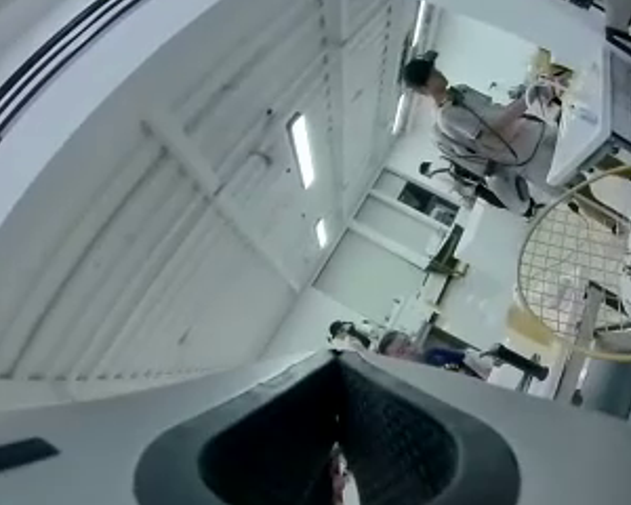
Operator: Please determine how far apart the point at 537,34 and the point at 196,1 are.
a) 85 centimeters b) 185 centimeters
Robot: b)
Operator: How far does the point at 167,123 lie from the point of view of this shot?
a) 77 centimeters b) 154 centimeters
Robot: b)
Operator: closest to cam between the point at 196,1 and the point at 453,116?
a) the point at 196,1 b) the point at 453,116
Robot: a)
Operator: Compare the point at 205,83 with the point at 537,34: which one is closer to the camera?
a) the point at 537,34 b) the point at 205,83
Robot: a)
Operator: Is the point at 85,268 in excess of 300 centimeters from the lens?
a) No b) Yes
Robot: a)
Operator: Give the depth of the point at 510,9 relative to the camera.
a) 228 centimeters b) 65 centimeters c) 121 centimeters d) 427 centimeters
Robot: c)
